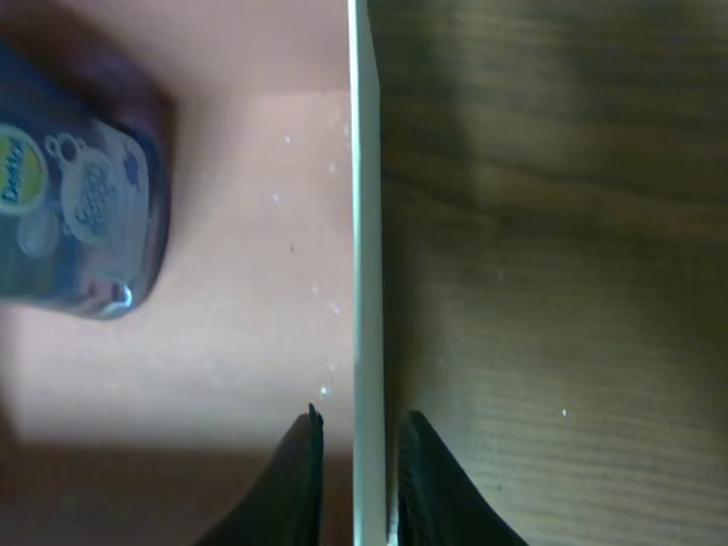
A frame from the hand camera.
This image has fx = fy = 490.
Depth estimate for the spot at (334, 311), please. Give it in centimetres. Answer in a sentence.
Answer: The spot at (334, 311) sits 20.3 centimeters from the camera.
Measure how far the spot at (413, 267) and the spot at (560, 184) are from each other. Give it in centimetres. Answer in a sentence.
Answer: Taking depth into account, the spot at (413, 267) and the spot at (560, 184) are 6.8 centimeters apart.
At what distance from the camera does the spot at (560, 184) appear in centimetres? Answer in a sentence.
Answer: Relative to the camera, the spot at (560, 184) sits at a depth of 19.8 centimeters.
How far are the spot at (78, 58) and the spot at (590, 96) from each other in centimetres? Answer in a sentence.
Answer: Measured point to point, the spot at (78, 58) and the spot at (590, 96) are 20.1 centimeters apart.
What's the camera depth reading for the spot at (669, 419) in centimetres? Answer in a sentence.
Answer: Measured from the camera, the spot at (669, 419) is 18.5 centimeters away.
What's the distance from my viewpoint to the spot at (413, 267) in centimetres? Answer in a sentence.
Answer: The z-distance from the camera to the spot at (413, 267) is 20.1 centimeters.
